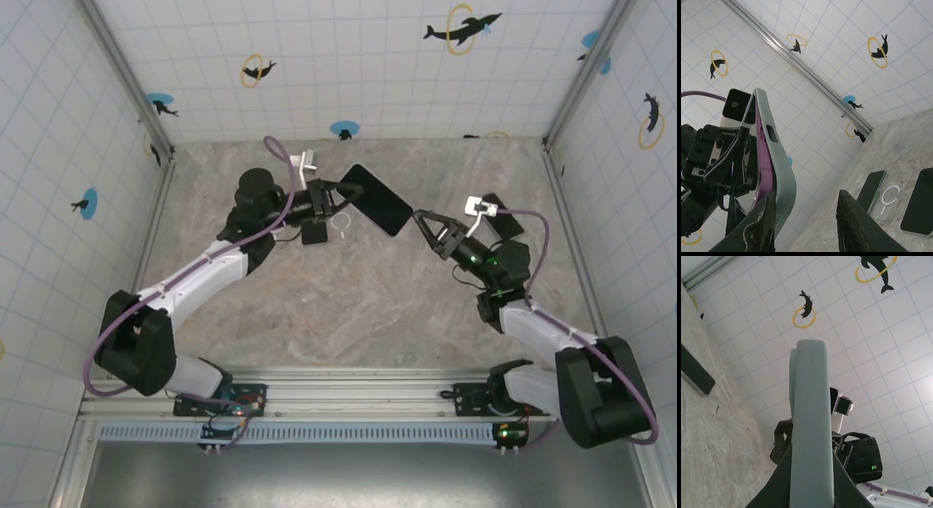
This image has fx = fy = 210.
Can you measure the case at [775, 157] to the purple phone at [760, 157]?
=> 0.8 cm
quick q: the case at [775, 157] farther from cam than the surface at [740, 77]? Yes or no?
=> no
Camera distance of the purple phone at [760, 157]?
=> 11.5 cm
In terms of distance from the camera, does the surface at [792, 194] exceed the surface at [931, 165]? Yes or no?
=> no
How much distance separates the camera from the surface at [694, 120]?
=> 75.6 cm
Tell me the distance from the viewpoint to the surface at [783, 43].
=> 89.0 cm
How far does the camera sit from the surface at [794, 165]?
=> 83.7 cm
How far into the scene is the surface at [925, 73], counting from the camera?
=> 57.5 cm
